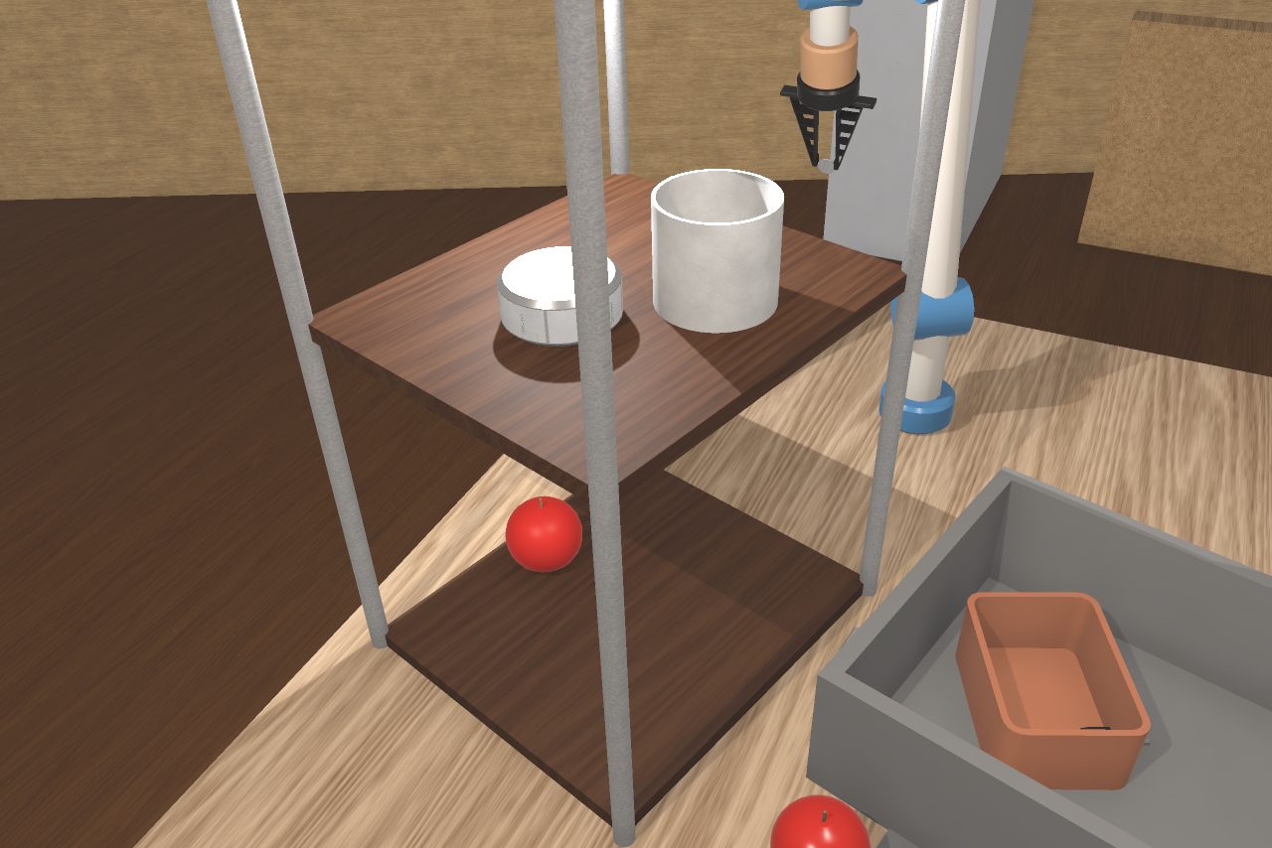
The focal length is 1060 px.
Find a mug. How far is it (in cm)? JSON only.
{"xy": [716, 257], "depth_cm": 68.5}
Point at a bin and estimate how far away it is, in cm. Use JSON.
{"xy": [1050, 688], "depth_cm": 87.6}
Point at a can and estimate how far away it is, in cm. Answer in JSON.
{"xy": [548, 297], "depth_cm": 69.3}
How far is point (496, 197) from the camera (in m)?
3.209
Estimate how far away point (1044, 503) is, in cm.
90.4
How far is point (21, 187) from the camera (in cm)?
326.7
